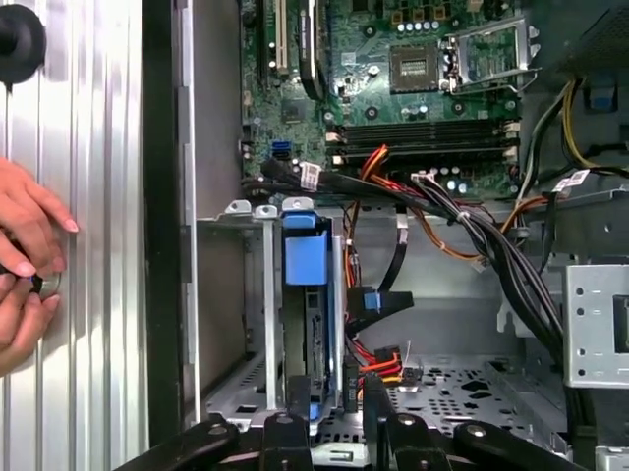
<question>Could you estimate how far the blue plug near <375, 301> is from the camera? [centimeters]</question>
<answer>16.4 centimeters</answer>
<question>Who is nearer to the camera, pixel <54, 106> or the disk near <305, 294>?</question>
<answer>The disk near <305, 294></answer>
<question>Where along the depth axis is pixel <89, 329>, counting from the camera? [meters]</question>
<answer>0.406 meters</answer>
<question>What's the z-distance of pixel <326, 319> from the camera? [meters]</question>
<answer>0.221 meters</answer>
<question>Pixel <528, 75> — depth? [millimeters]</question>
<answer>311 millimeters</answer>
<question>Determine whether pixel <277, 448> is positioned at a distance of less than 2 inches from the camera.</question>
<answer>No</answer>
